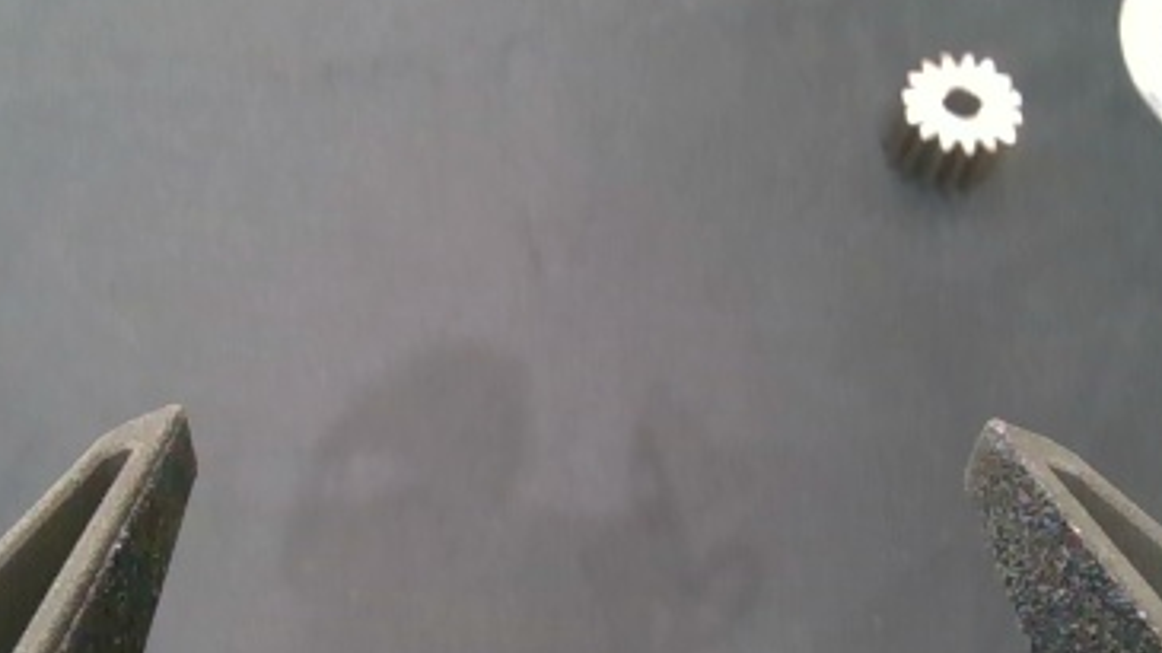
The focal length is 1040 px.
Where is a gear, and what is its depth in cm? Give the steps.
Position in the image: (959, 100)
Edges: (936, 183), (977, 63)
Size in pixels = sqrt((977 - 936)**2 + (183 - 63)**2) = 127 px
Real size ~ 4.5 cm
Depth = focal length * real size / size in pixels = 1040 * 4.5 / 127 = 36.9 cm
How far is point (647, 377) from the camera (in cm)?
37.0
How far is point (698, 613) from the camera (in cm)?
34.1
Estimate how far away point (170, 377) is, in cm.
37.4
